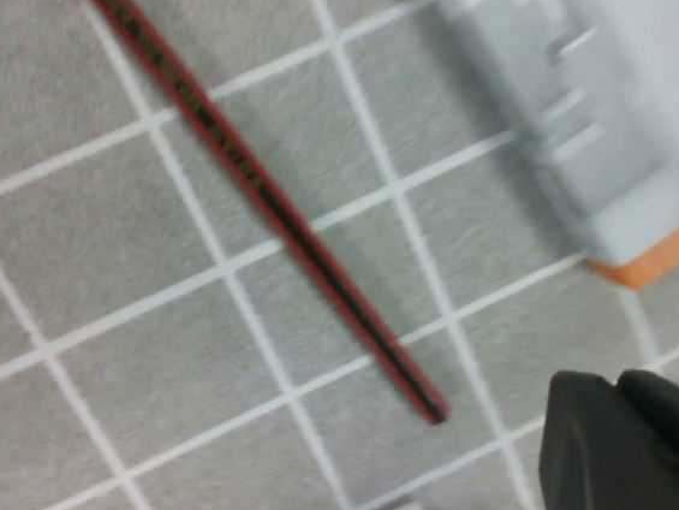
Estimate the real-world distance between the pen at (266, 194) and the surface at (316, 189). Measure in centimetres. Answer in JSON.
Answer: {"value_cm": 1.3}
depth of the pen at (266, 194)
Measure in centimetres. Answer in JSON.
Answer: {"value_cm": 17.1}
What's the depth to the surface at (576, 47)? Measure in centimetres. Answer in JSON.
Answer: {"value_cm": 16.6}
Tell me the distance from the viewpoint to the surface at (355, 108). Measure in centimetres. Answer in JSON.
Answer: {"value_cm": 17.4}
